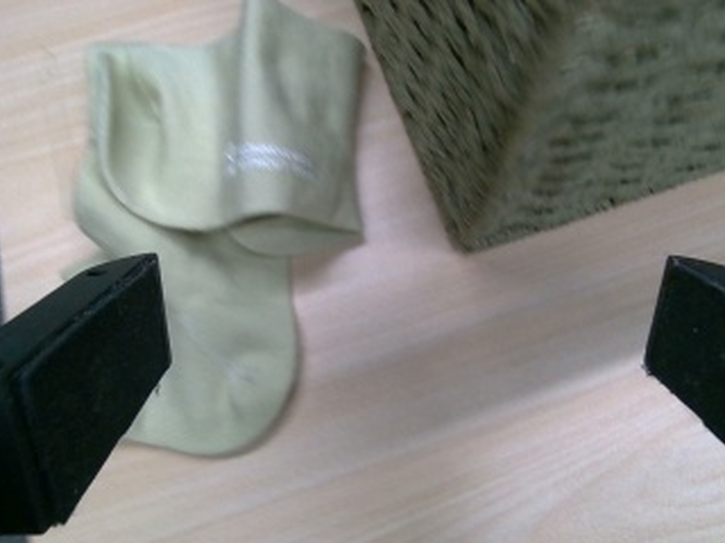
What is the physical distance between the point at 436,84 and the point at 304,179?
5.4cm

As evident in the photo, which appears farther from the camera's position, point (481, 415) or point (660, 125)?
point (481, 415)

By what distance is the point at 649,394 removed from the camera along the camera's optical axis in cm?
16.2

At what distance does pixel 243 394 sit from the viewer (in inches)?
6.72

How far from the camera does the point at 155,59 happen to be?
204 millimetres

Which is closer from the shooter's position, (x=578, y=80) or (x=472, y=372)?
(x=578, y=80)

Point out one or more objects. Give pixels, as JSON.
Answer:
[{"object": "sock", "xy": [223, 227]}]

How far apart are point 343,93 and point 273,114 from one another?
0.04 m

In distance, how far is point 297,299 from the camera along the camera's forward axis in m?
0.18

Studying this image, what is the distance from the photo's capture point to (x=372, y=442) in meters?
0.16

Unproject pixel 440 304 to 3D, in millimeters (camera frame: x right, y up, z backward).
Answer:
(28, -12, -175)

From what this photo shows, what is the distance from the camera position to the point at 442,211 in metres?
0.18

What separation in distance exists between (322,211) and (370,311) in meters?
0.04

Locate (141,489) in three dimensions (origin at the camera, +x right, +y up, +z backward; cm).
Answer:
(-7.3, -7.3, -16.4)

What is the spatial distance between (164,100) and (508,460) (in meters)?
0.19

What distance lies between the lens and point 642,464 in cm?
15.5

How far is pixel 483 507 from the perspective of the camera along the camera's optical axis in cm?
15.5
